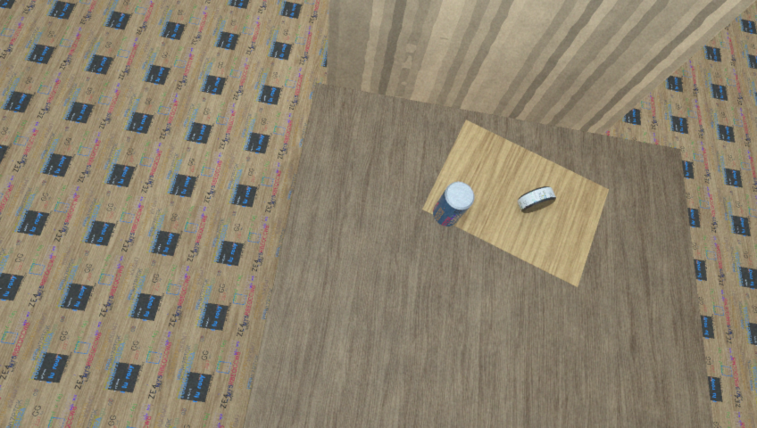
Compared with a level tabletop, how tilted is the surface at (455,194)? Roughly 0 degrees.
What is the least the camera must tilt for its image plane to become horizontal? Roughly 21 degrees.
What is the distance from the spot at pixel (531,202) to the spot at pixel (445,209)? Roughly 21.4 cm.
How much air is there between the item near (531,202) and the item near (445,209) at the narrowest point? Roughly 13.8 cm.
